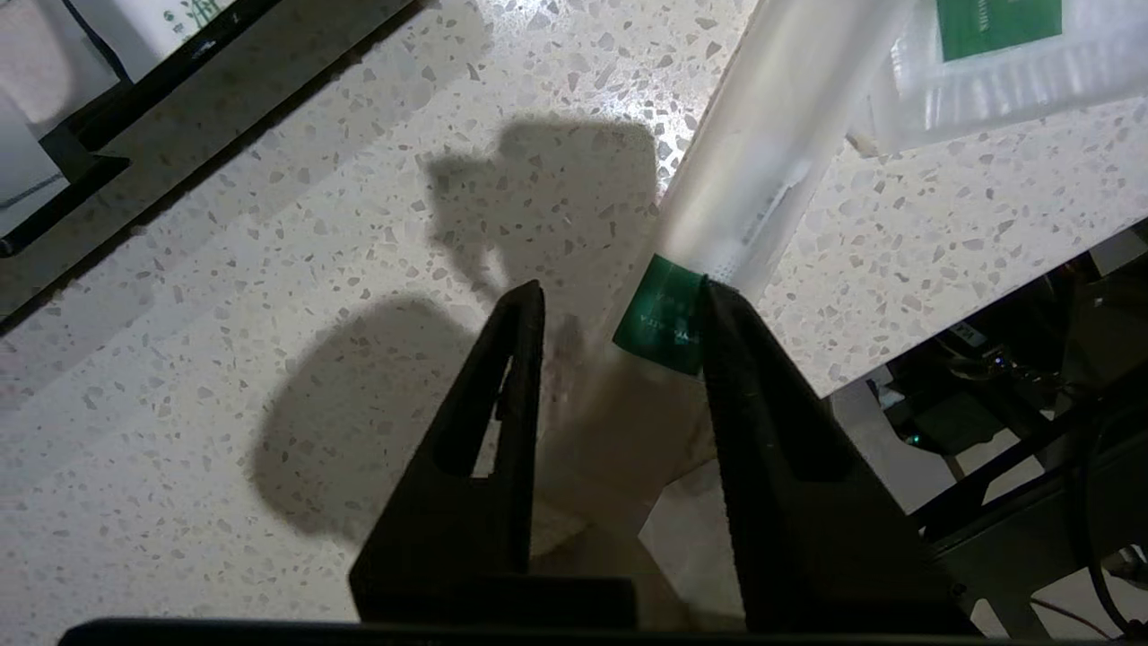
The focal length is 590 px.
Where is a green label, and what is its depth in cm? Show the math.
Pixel: (987, 25)
Opposite edges: (940, 30), (1061, 30)
Size in the image = 1061 - 940 = 121 px
Physical size ≈ 3.0 cm
Distance = focal length * physical size / size in the image = 590 * 3.0 / 121 = 14.6 cm
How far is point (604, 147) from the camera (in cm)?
17.1
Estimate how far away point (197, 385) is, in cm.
19.1
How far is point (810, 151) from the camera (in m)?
0.16
